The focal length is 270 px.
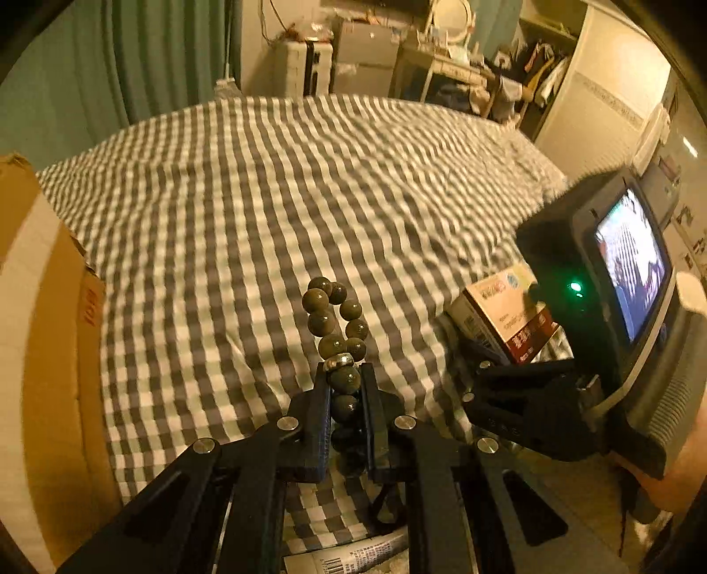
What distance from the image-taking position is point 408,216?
0.245 meters

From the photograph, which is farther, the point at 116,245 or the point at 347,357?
the point at 116,245

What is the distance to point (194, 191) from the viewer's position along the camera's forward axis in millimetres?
229

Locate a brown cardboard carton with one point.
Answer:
[44,309]

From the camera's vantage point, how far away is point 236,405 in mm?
149

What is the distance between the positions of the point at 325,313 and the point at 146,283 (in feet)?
0.518

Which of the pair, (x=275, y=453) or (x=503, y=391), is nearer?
(x=275, y=453)

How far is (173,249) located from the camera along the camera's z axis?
19.5 cm

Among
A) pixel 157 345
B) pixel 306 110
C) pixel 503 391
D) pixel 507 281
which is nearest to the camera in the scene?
pixel 503 391

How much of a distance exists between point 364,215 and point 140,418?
24.2 cm

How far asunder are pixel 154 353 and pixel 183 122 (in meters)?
0.323

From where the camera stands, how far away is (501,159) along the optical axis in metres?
0.372

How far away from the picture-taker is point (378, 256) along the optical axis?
218 mm

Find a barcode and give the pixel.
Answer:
(345, 557)

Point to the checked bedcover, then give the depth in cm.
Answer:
[265, 199], 23.5 cm

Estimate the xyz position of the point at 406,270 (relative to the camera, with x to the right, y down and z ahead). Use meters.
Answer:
(0.052, -0.026, 0.216)

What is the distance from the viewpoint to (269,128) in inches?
11.61

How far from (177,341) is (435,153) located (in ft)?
1.243

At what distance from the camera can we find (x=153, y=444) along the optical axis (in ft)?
0.404

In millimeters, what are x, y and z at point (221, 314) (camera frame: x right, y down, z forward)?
(-85, 8, 177)
